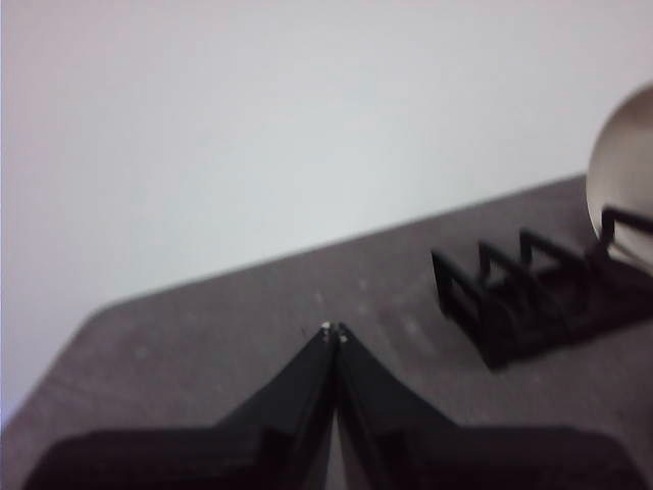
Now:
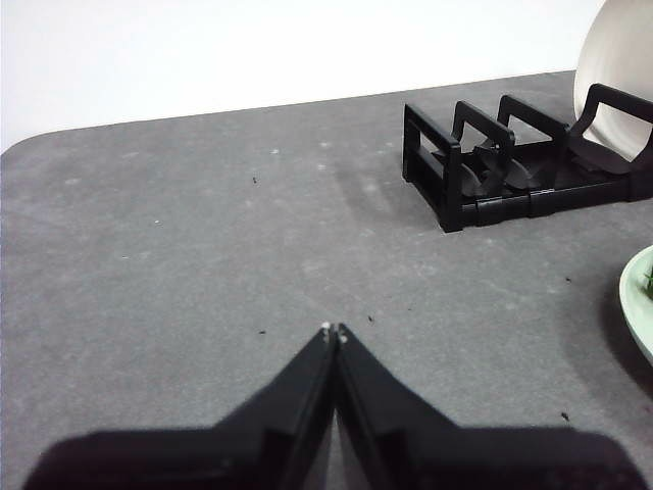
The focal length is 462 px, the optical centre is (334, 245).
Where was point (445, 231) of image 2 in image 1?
[491, 369]
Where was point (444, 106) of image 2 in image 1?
[469, 229]
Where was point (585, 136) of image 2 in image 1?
[609, 252]
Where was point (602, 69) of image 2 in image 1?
[611, 186]
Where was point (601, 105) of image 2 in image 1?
[618, 223]
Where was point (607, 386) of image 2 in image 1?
out of view
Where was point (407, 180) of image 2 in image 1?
[446, 316]
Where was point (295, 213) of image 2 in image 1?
hidden
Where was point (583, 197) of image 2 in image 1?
[619, 319]
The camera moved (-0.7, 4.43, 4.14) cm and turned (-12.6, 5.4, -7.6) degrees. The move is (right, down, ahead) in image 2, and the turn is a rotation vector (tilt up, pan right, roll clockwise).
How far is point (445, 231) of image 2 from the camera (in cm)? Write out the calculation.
In image 1: (491, 369)
Lens distortion: small
Without the rotation = (491, 369) rotated by (12.6, -5.4, 7.6) degrees = (429, 279)
Shift in y = 279 − 231 = 48 px
Pixels from centre = 279 − 245 = 34 px
Depth = (focal length × move down − pixels from centre × move ahead) ÷ shift = (462 × 4.43 − 34 × 4.14) ÷ 48 = (2046.66 − 140.76) ÷ 48 = 1905.9 ÷ 48 = 39.7 cm
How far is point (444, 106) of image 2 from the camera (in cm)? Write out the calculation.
In image 1: (469, 229)
Lens distortion: small
Without the rotation = (469, 229) rotated by (12.6, -5.4, 7.6) degrees = (434, 142)
Shift in y = 142 − 106 = 36 px
Pixels from centre = 142 − 245 = -103 px
Depth = (focal length × move down − pixels from centre × move ahead) ÷ shift = (462 × 4.43 − (-103) × 4.14) ÷ 36 = (2046.66 − (-426.42)) ÷ 36 = 2473.08 ÷ 36 = 68.7 cm
